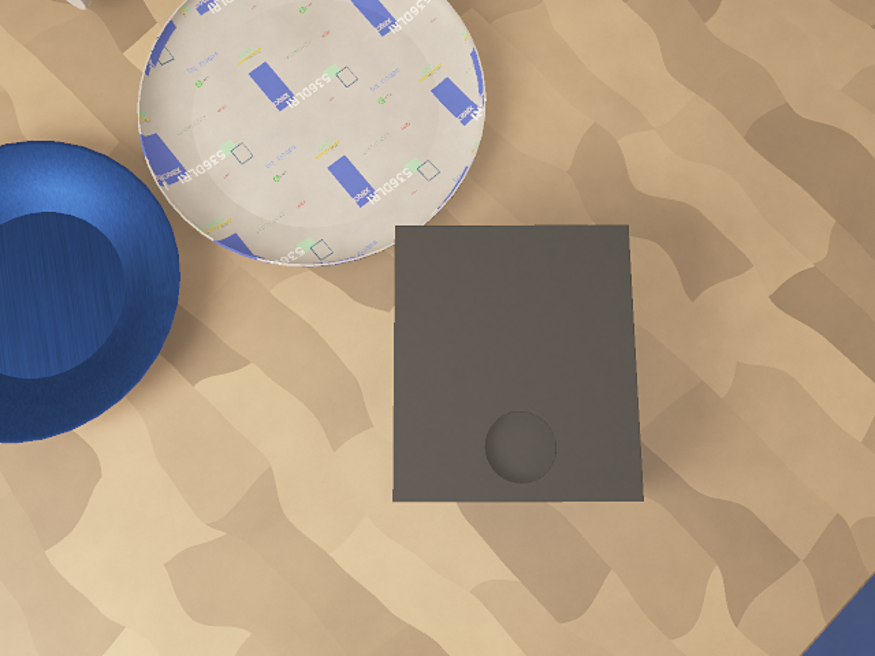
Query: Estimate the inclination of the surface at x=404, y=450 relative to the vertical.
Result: 90 degrees.
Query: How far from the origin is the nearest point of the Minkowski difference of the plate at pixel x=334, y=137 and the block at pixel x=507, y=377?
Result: 0.006 metres.
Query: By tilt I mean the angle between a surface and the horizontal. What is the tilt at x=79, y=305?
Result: 0 degrees.
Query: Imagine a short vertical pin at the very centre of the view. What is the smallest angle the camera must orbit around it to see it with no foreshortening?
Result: 78 degrees.
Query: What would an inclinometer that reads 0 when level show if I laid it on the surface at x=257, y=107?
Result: 0 degrees.
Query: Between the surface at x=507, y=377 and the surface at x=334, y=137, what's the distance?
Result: 0.227 metres.
